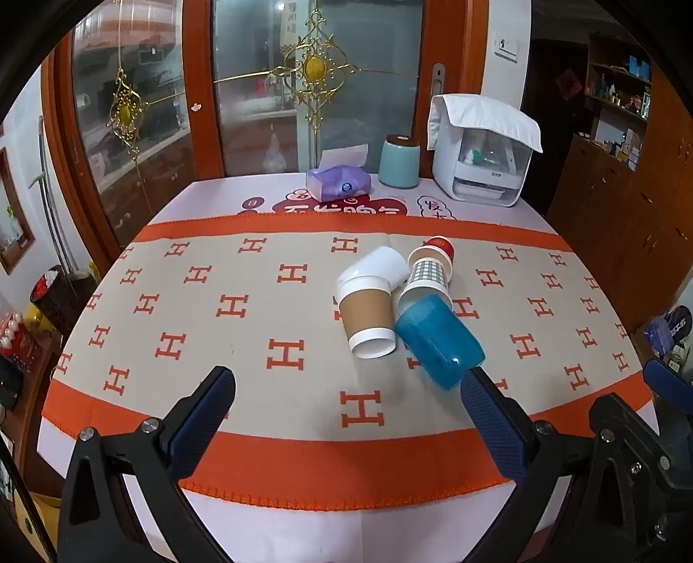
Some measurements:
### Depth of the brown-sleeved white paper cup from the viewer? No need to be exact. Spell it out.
twenty-nine centimetres

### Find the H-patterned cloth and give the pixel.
(x=173, y=347)

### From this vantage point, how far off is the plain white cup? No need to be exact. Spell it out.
thirty-five centimetres

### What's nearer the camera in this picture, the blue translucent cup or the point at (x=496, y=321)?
the blue translucent cup

